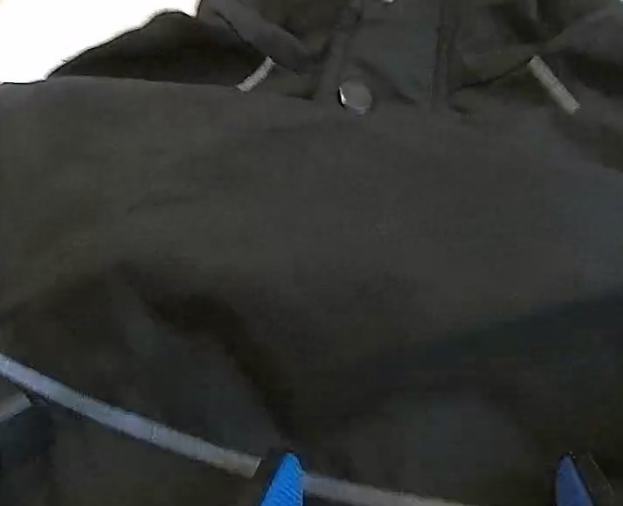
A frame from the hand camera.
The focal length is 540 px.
Input: What's the distance to the spot at pixel (75, 64) from the camera position? [inches]
Output: 10.0
Input: What's the distance to the spot at pixel (582, 76) from the camera position? [inches]
Output: 7.2
Input: What's the distance to the spot at pixel (483, 110) from the camera position? [inches]
Output: 7.3
